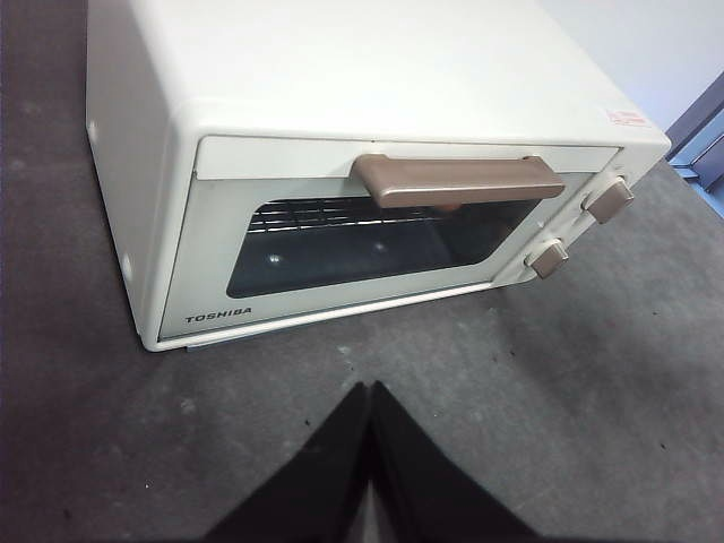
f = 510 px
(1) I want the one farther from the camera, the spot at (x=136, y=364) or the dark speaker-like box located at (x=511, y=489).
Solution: No dark speaker-like box in this image.
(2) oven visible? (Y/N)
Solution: Y.
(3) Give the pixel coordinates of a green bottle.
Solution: Can't see any green bottle.
